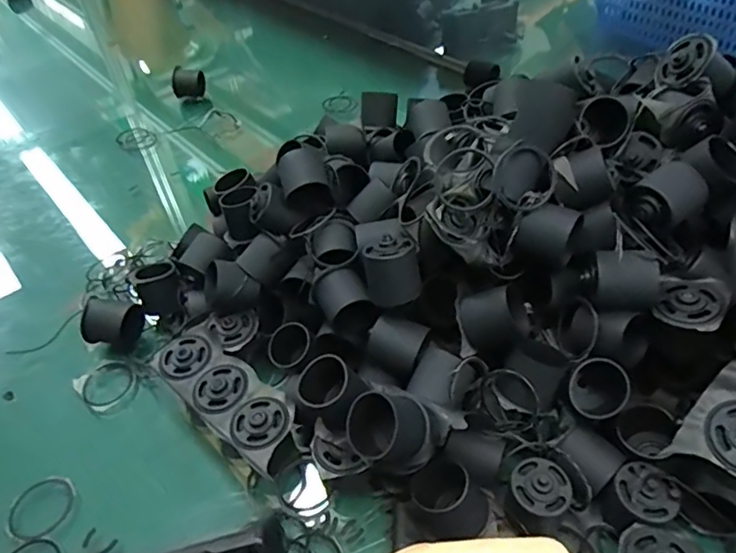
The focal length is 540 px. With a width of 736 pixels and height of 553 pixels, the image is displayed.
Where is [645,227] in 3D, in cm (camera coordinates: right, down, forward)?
(15.2, -2.7, 29.6)

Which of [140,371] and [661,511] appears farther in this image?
[140,371]

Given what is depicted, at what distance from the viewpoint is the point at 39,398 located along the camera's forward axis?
1.215 feet

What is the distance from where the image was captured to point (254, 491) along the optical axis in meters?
0.318

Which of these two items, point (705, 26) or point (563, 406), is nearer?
point (563, 406)

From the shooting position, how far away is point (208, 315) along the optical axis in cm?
36.3

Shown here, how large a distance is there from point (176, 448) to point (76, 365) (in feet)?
0.356

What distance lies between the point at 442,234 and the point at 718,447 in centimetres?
15.8

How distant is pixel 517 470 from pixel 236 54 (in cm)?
118.0

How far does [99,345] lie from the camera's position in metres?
0.392

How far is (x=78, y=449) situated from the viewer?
34.1 cm

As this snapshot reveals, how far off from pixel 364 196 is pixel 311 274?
0.065 meters

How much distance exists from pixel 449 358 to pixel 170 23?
3.392ft

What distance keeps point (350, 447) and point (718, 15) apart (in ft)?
1.904

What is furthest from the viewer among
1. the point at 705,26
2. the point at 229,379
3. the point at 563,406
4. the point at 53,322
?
the point at 705,26

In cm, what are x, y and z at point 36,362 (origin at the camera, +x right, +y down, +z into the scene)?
(-23.8, 6.2, 39.5)

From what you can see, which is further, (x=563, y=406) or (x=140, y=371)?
(x=140, y=371)

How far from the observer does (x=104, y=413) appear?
35.9 centimetres

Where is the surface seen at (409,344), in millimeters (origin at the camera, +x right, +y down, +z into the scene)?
(25, 41, 324)

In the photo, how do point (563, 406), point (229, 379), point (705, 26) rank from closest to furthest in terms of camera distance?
point (563, 406) → point (229, 379) → point (705, 26)

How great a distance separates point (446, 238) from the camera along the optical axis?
29.4cm

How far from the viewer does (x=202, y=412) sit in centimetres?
31.9

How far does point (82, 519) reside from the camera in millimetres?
312
